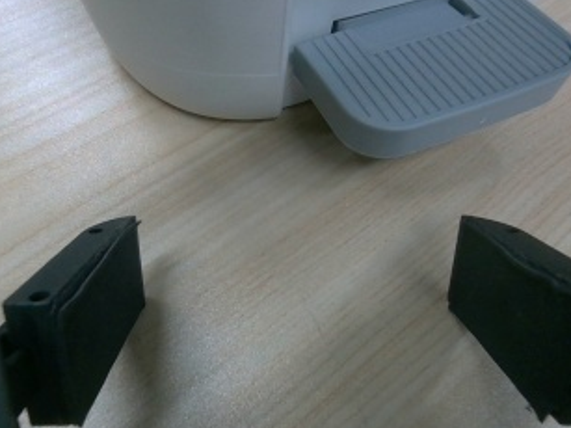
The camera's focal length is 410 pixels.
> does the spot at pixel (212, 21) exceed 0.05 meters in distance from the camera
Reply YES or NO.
YES
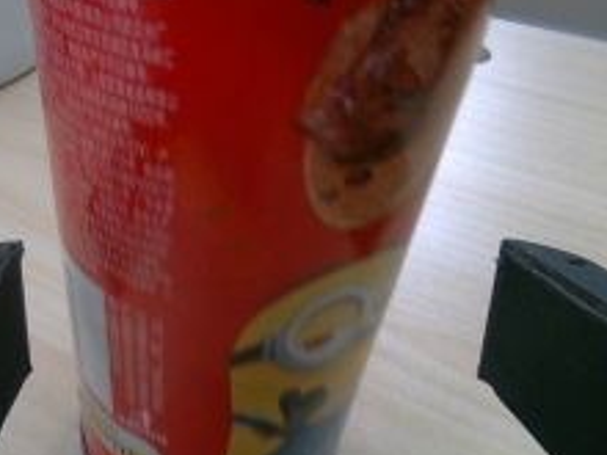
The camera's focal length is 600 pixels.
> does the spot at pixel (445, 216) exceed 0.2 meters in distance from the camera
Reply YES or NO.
YES
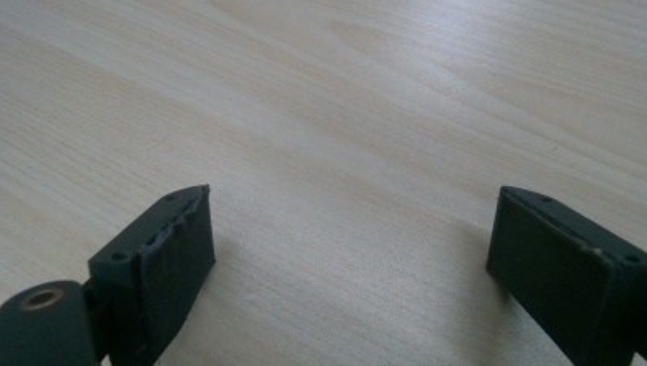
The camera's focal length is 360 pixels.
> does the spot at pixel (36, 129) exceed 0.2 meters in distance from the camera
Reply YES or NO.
NO
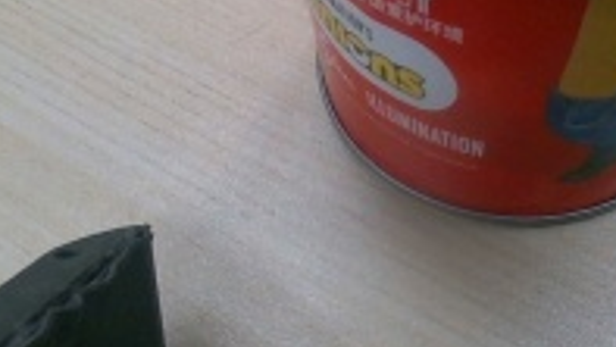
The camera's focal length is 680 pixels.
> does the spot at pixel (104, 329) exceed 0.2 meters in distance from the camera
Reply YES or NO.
NO
